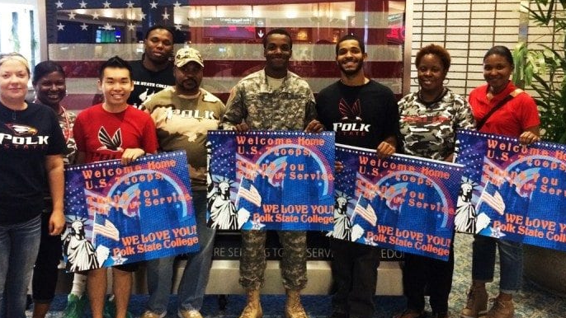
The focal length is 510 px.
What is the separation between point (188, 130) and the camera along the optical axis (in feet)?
9.49

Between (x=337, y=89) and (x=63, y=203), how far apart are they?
5.23 ft

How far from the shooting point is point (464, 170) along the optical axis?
286cm

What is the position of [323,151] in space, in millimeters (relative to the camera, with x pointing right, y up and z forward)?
(220, 43, 2801)

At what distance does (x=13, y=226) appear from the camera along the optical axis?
230 centimetres

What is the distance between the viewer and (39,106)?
2.35 m

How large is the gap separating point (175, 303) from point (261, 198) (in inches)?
45.6

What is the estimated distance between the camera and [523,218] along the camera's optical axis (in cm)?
283

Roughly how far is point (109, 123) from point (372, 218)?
5.00ft

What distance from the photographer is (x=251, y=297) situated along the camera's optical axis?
3070mm

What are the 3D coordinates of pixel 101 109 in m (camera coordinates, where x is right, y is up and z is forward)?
(-0.95, 0.26, 2.68)

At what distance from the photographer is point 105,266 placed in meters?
2.69

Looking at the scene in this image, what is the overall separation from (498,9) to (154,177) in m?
3.84

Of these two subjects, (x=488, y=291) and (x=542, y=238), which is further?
(x=488, y=291)

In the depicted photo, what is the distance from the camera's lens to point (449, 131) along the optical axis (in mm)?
2859

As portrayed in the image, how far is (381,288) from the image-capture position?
324cm

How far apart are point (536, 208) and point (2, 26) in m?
16.5

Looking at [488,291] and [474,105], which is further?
[488,291]

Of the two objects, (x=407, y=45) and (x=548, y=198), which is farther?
(x=407, y=45)

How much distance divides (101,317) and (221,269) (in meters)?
0.74

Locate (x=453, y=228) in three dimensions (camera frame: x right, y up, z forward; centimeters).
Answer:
(93, -38, 280)
